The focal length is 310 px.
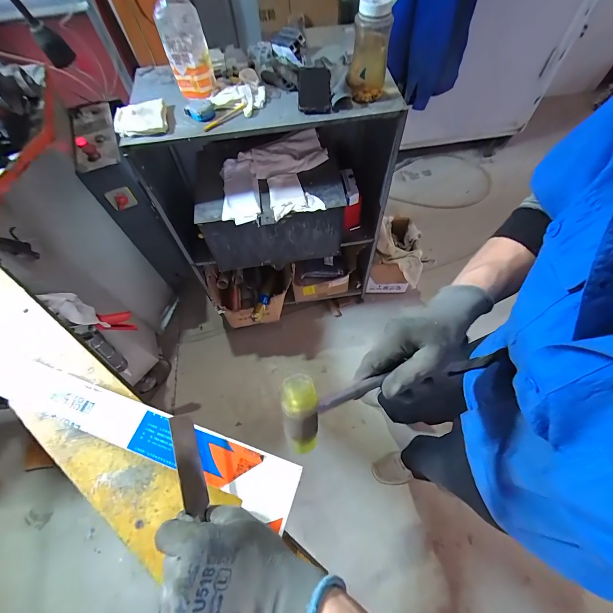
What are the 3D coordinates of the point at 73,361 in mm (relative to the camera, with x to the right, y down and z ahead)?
(-361, 85, 481)

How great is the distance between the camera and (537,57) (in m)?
1.529

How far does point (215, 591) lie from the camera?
0.240 meters

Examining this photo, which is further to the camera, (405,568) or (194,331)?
(194,331)

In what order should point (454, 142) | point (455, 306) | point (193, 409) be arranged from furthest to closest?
point (454, 142) > point (193, 409) > point (455, 306)

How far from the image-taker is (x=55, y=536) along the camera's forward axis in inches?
46.67

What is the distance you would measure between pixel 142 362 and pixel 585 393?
4.689ft

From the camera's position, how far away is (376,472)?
1.158m

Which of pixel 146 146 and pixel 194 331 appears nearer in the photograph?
pixel 146 146

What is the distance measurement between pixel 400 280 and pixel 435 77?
3.002 feet

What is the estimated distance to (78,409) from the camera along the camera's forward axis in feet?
1.234

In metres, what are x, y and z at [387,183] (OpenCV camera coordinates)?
(0.237, -0.358, 0.900)

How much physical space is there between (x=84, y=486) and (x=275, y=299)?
1010 mm

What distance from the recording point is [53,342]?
50.1 centimetres

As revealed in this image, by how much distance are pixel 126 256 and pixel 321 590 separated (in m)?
1.264

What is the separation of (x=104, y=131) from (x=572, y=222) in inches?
52.10

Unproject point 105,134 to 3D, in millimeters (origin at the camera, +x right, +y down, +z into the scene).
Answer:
(-690, -590, 1065)

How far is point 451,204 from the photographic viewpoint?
188.3 centimetres

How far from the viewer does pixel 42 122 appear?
2.857 feet

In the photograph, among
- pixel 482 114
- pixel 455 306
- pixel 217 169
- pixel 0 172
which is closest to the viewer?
pixel 455 306

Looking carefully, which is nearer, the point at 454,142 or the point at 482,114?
the point at 482,114

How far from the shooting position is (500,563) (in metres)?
1.094

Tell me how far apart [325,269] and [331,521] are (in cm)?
96.9
